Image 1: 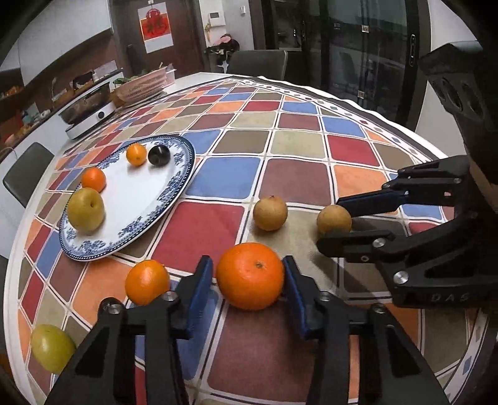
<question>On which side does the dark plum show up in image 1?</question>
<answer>left</answer>
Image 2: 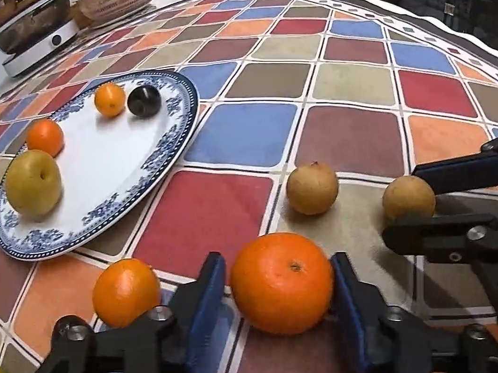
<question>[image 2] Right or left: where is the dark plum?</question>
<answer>left</answer>
